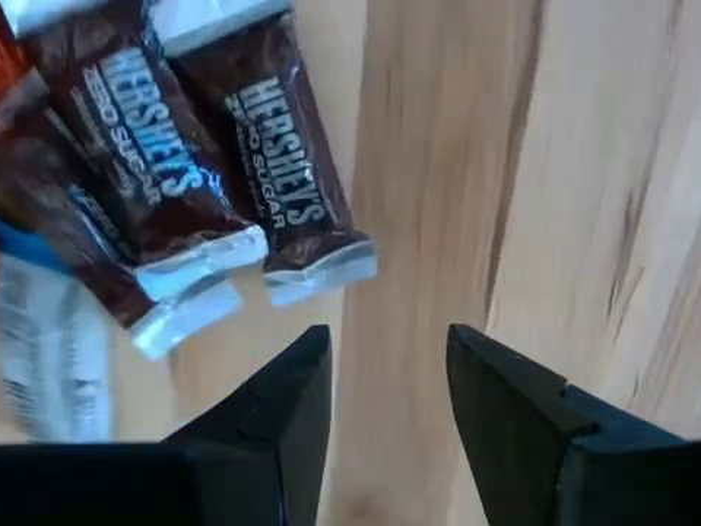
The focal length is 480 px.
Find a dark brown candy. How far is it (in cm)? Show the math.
Location: (243, 72)
Opposite edges: (230, 34), (322, 290)
Span in the image = √((322 − 230)² + (290 − 34)²) = 272 px
True span ≈ 6.6 cm
Distance = focal length × true span / span in the image = 480 × 6.6 / 272 = 11.6 cm
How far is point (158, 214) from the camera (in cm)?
11.0
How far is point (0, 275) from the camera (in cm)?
12.1
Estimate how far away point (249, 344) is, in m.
0.146
